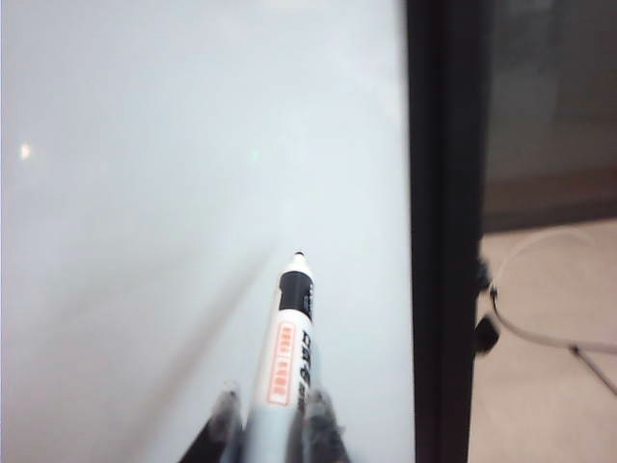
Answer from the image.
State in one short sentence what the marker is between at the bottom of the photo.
The marker is between the dark fingers of the gripper.
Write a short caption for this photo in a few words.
Gripper holding a marker at a whiteboard
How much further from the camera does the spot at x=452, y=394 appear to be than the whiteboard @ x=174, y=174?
roughly 57 millimetres
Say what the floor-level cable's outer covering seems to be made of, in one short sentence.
It seems to be covered in plastic or rubber.
